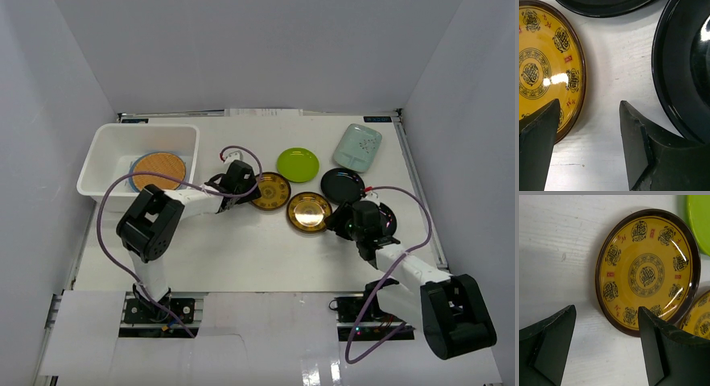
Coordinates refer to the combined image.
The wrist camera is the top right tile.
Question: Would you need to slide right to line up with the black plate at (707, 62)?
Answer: yes

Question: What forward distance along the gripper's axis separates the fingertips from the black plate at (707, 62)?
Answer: 1 centimetre or so.

